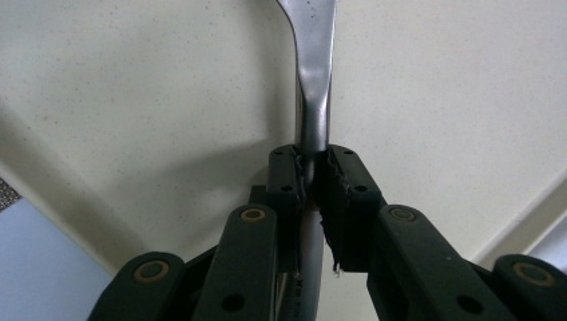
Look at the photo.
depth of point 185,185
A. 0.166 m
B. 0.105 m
B

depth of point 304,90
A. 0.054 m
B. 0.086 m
B

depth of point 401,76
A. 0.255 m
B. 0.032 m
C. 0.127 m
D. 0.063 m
C

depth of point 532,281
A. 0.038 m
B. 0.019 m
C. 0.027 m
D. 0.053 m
D

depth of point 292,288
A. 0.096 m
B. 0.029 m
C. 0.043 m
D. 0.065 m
A

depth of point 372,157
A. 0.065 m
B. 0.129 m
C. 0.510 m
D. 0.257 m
B

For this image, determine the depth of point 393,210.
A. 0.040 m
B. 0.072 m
B

